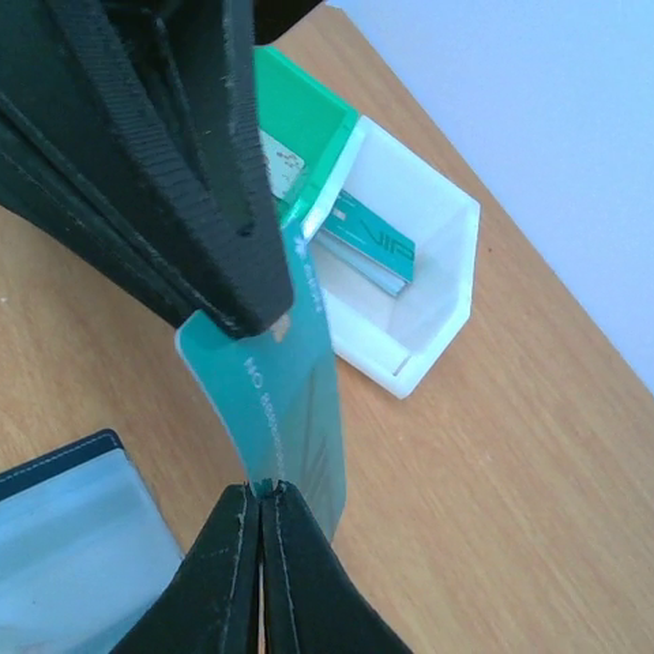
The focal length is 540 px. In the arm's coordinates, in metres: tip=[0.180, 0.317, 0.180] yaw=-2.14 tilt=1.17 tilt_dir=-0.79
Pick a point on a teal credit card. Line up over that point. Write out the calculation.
Teal credit card: pixel (270, 387)
Where the gripper would land: (259, 513)
Error right in the image ≈ -0.006 m (measured in the arm's xy plane; from this camera angle, the point appears right of the landing spot)
Error up in the image ≈ 0.016 m
Image right, in the arm's axes = (cos(yaw), sin(yaw)) = (cos(-2.14), sin(-2.14)) = (-0.539, -0.842)
Image up, in the arm's axes = (-sin(yaw), cos(yaw)) = (0.842, -0.539)
Move = error right · image right + error up · image up = -0.006 · (-0.539, -0.842) + 0.016 · (0.842, -0.539) = (0.017, -0.004) m
Goal = tip + move = (0.180, 0.317) + (0.017, -0.004) = (0.197, 0.313) m
Distance to move = √(0.017² + (-0.004)²) = 0.017 m
Lined up before moving (within 0.02 m)? 0.017 < 0.02, so yes
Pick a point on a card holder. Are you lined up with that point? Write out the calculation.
Card holder: pixel (49, 555)
Where the gripper would land: (259, 513)
Error right in the image ≈ -0.016 m
Error up in the image ≈ 0.027 m (measured in the arm's xy plane; from this camera angle, the point appears below the landing spot)
Image right, in the arm's axes = (cos(yaw), sin(yaw)) = (cos(-2.14), sin(-2.14)) = (-0.539, -0.842)
Image up, in the arm's axes = (-sin(yaw), cos(yaw)) = (0.842, -0.539)
Move = error right · image right + error up · image up = -0.016 · (-0.539, -0.842) + 0.027 · (0.842, -0.539) = (0.031, -0.001) m
Goal = tip + move = (0.180, 0.317) + (0.031, -0.001) = (0.211, 0.316) m
Distance to move = √(0.031² + (-0.001)²) = 0.031 m
Lined up (within 0.02 m)? 0.031 ≥ 0.02, so no
